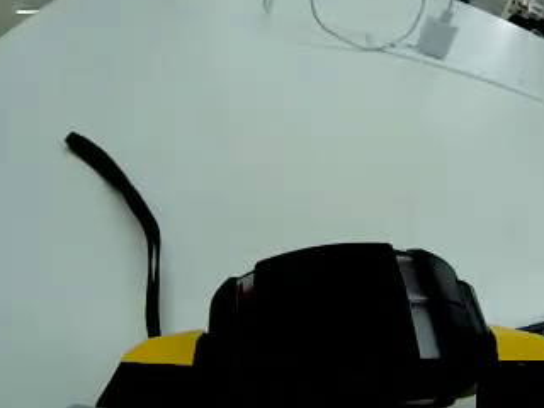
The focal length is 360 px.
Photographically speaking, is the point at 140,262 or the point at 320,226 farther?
the point at 320,226

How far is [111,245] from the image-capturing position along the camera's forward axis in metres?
0.179

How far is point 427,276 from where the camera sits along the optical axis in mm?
85

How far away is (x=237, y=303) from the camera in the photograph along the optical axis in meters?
0.095

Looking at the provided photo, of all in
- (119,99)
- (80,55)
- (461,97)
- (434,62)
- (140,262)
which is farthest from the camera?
(434,62)

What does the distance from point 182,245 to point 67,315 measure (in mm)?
74

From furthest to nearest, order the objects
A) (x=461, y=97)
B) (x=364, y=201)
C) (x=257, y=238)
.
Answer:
(x=461, y=97) > (x=364, y=201) > (x=257, y=238)

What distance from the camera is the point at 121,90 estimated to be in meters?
0.274

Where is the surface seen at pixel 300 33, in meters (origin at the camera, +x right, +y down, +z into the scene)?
(0.027, -0.209, 0.408)

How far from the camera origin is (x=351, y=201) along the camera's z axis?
228 mm

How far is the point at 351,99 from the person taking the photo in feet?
1.034

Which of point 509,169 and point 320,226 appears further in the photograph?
point 509,169

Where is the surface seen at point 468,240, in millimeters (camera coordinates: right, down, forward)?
(130, 27, 216)

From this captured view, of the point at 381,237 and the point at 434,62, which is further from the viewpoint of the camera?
the point at 434,62

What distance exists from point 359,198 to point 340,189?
14 millimetres

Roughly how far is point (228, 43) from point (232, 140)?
165mm

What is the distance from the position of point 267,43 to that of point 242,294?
0.340 meters

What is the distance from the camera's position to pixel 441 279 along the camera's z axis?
0.284ft

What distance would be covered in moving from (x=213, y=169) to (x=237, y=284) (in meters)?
0.141

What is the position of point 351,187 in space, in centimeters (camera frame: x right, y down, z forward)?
(5.3, -1.1, 23.6)

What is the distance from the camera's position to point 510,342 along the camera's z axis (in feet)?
0.267

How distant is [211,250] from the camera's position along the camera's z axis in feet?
0.621

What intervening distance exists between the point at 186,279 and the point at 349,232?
0.098 m
